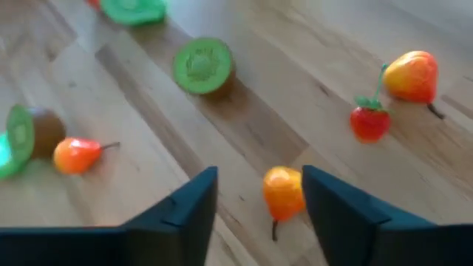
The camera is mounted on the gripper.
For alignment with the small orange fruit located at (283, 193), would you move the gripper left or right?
Right.
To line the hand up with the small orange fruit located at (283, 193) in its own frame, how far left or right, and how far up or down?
1.6 cm right / 3.4 cm down.
